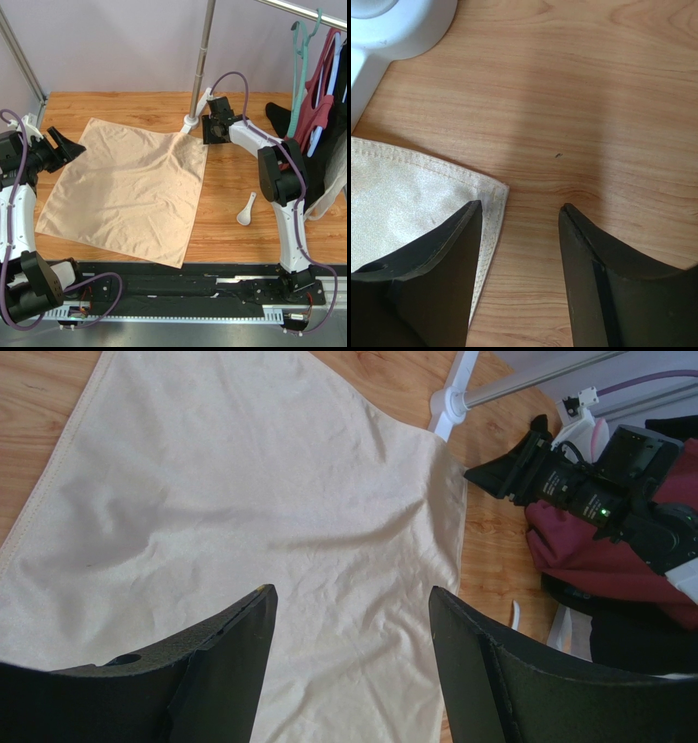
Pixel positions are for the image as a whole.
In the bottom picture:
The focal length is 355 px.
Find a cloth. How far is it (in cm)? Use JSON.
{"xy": [245, 498], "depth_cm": 33.7}
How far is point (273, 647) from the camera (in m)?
0.344
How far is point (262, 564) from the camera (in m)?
0.343
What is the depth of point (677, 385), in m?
0.739
